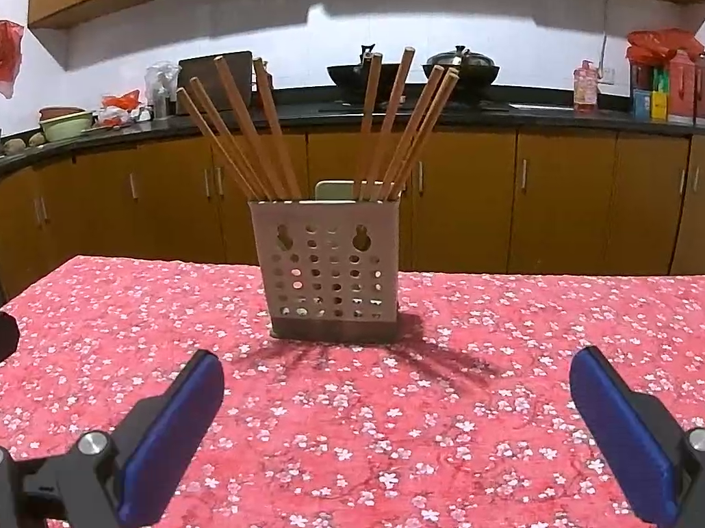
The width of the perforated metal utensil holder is 12.6 cm.
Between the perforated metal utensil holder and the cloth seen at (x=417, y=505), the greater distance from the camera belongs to the perforated metal utensil holder.
